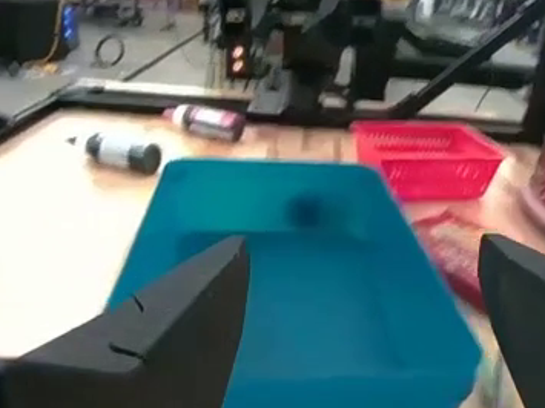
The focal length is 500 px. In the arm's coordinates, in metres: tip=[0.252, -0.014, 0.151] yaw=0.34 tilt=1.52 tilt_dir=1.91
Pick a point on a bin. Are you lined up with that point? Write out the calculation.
Bin: pixel (290, 270)
Spot straight below the gripper: below the image
Offset right in the image ~ -0.024 m
Offset up in the image ~ 0.246 m
Image right, in the arm's axes = (cos(yaw), sin(yaw)) = (cos(0.34), sin(0.34)) = (0.943, 0.333)
Image up, in the arm's axes = (-sin(yaw), cos(yaw)) = (-0.333, 0.943)
Move = offset right * image right + offset up * image up = -0.024 * (0.943, 0.333) + 0.246 * (-0.333, 0.943) = (-0.105, 0.224) m
Goal = tip + move = (0.252, -0.014) + (-0.105, 0.224) = (0.147, 0.210) m
Distance to move = sqrt((-0.105)**2 + 0.224**2) = 0.247 m
Lined up (within 0.02 m)? 0.247 >= 0.02, so no
